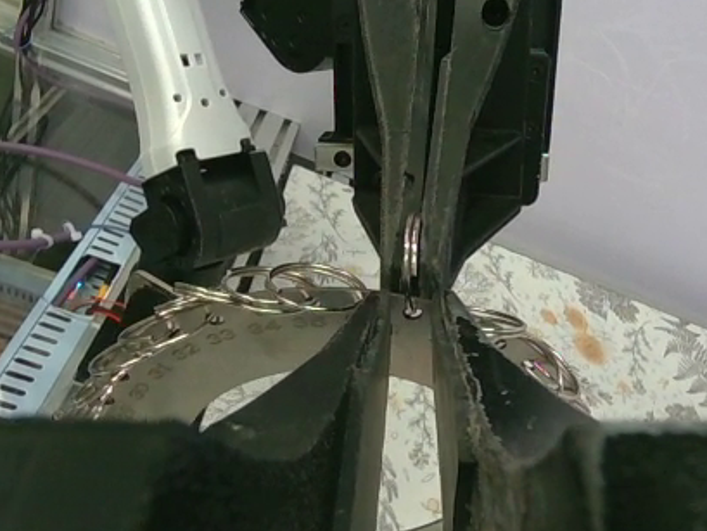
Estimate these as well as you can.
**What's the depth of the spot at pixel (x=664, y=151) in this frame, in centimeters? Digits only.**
73.6

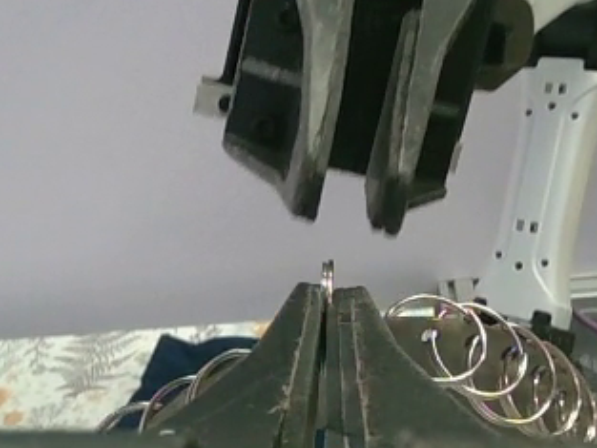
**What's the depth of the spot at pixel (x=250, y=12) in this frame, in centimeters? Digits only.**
20.0

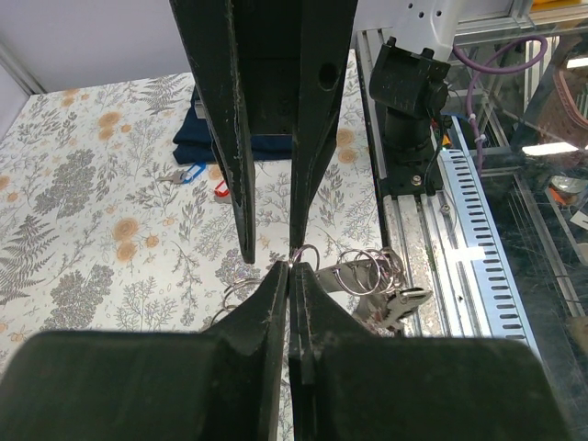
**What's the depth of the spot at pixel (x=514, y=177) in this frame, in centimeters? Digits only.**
47.1

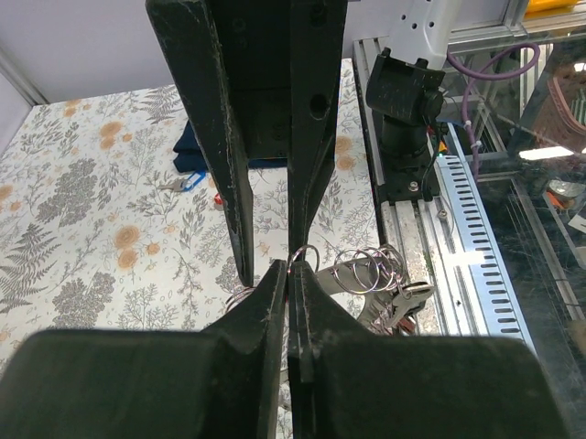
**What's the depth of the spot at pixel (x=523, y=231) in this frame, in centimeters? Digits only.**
43.3

